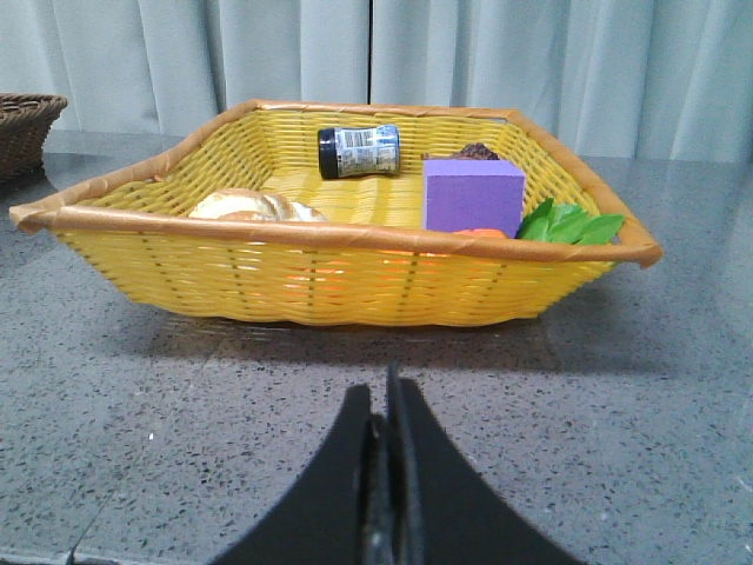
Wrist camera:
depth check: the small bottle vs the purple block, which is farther The small bottle is more distant.
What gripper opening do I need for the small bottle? Approximately 0.044 metres.
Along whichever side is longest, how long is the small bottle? Somewhere around 0.076 metres.
